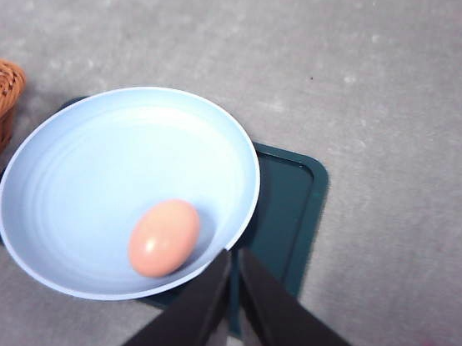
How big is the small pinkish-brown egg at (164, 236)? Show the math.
Physical size ≈ 5.6 cm
Opposite edges: (133, 268), (193, 208)
Apparent size = √((193 − 133)² + (268 − 208)²) = 85 px
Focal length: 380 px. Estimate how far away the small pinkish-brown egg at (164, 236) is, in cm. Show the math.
Distance = focal length × physical size ÷ apparent size = 380 × 5.6 ÷ 85 = 25.0 cm
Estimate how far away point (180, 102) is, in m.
0.349
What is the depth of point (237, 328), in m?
0.251
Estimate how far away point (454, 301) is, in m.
0.267
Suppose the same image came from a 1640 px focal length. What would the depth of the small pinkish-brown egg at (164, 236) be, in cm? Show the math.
Distance = focal length × physical size ÷ apparent size = 1640 × 5.6 ÷ 85 = 108.0 cm
